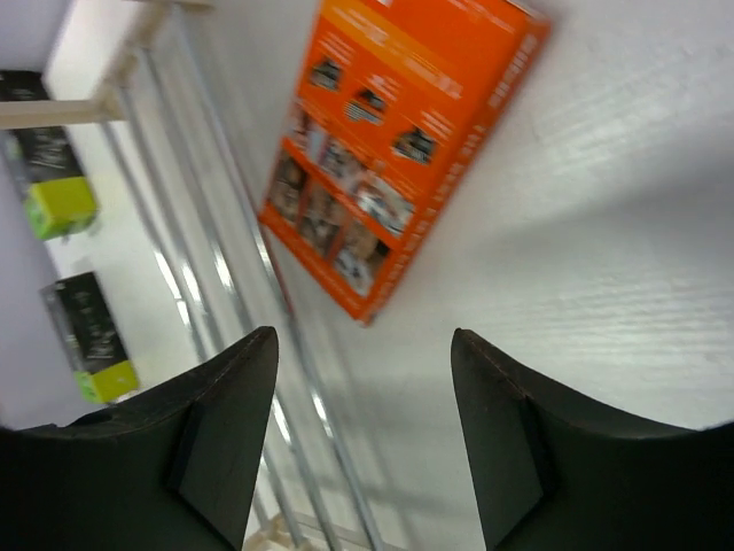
Prompt: Checking: how far is the point at (356, 300) from my camera right now? Report lengths in meters. Reply in plain English.
Response: Somewhere near 0.261 m.

Prompt: Please tell me whether the point at (367, 425) or the point at (653, 370) is farther from the camera. Reply in plain English.
Response: The point at (367, 425) is more distant.

Prompt: Need the camera-distance difference: the point at (80, 79) minus the point at (318, 357). Report lengths in meters. Reply in plain English.
Response: The point at (80, 79) is 0.134 m farther back.

Prompt: Distance from the point at (367, 425) to the point at (356, 300)? Report lengths in meters. Reply in plain English.
Response: Around 0.116 m, point to point.

Prompt: What's the camera's distance to the point at (515, 411)? Report lengths in meters. Reply in plain English.
Response: About 0.088 m from the camera.

Prompt: dist the point at (318, 357) to the point at (515, 411)? Report lengths in meters. Reply in plain English.
Response: I get 0.266 m.

Prompt: How far from the camera would you say the point at (104, 167) is? Report lengths in meters. Reply in plain English.
Response: Close to 0.503 m.

